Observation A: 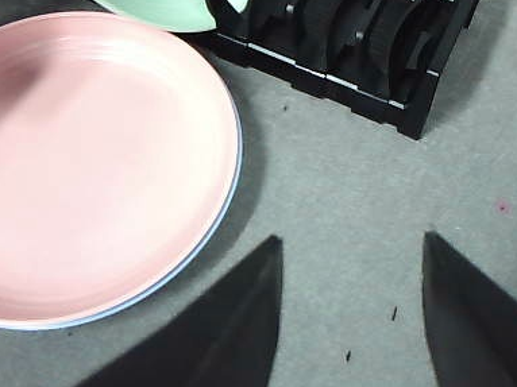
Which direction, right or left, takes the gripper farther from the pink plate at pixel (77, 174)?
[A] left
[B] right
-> B
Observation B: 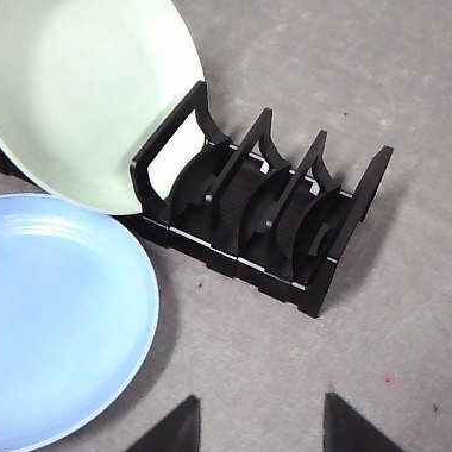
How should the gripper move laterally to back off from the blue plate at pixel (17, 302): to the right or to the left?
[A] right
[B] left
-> A
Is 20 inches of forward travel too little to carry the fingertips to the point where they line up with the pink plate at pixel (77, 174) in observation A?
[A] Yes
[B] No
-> B
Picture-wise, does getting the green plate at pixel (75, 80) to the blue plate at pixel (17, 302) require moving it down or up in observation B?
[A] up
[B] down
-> B
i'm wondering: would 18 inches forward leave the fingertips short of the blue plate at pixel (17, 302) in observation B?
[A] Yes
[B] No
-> B
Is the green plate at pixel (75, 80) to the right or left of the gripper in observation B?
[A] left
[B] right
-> A
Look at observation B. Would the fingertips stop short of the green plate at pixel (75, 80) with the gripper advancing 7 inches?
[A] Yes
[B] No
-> A
